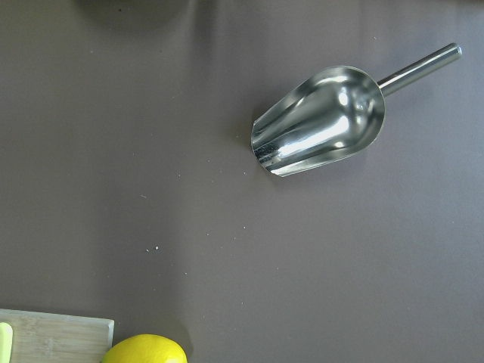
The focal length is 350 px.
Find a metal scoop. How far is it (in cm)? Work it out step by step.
Location: (328, 119)
Opposite edges: (259, 160), (453, 43)
Apparent size = √((453 − 259)² + (160 − 43)²) = 227 px
True size ≈ 24.6 cm
Depth = focal length × true size ÷ apparent size = 350 × 24.6 ÷ 227 = 37.9 cm
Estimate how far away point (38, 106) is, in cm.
39.4
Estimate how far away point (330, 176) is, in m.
0.414
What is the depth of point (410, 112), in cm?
42.1
